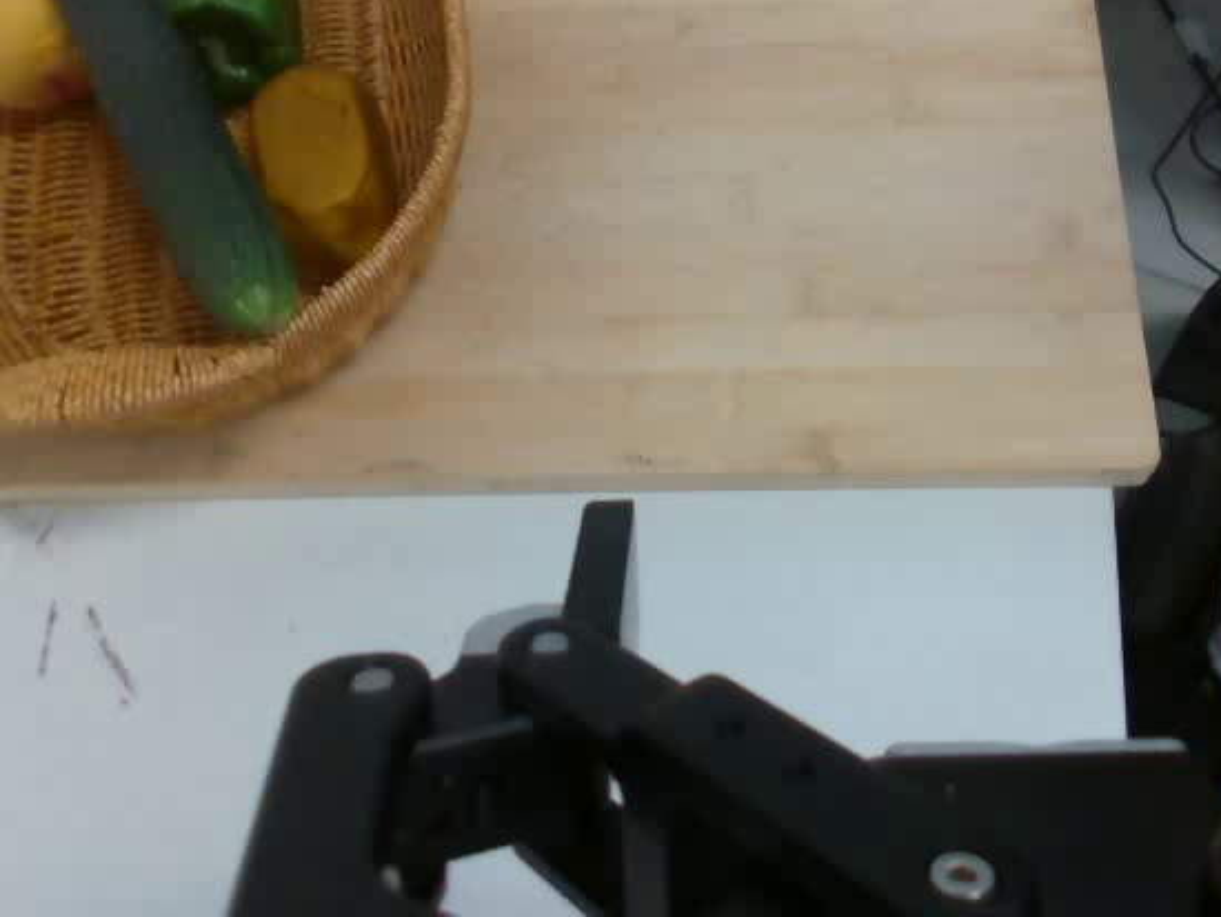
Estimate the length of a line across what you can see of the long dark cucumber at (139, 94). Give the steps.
Physical span ≈ 3.9 cm
Edges: (105, 111), (201, 64)
Span in pixels = sqrt((201 - 105)^2 + (111 - 64)^2) = 107 px
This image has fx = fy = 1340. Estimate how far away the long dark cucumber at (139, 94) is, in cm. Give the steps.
Depth = focal length * physical span / span in pixels = 1340 * 3.9 / 107 = 48.8 cm
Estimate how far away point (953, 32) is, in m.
0.629
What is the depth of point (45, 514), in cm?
53.0
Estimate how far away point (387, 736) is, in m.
0.119
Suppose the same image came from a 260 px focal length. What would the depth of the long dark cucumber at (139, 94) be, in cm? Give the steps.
Depth = focal length * physical span / span in pixels = 260 * 3.9 / 107 = 9.5 cm
